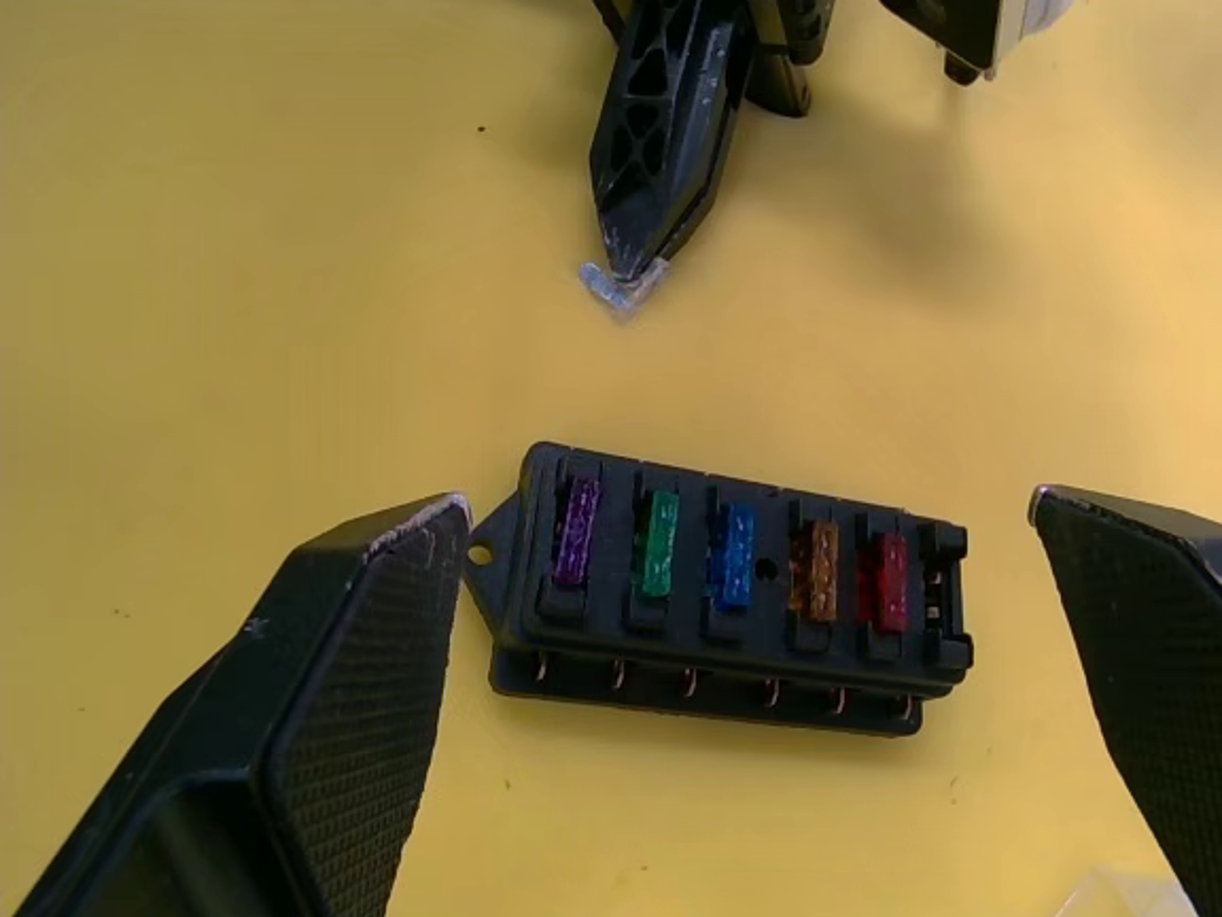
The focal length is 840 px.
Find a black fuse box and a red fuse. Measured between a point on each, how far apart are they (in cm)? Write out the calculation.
Black fuse box: pixel (633, 584), depth ≈ 16.1 cm
Red fuse: pixel (887, 616), depth ≈ 17.2 cm
Gap in the image plane ≈ 5.3 cm
Depth gap = 17.2 − 16.1 = 1.1 cm
Distance = √(gap in the image plane² + depth gap²) = √(5.3² + 1.1²) = 5.4 cm
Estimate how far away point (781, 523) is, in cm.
17.9
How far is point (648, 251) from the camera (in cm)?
20.6
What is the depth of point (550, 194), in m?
0.215
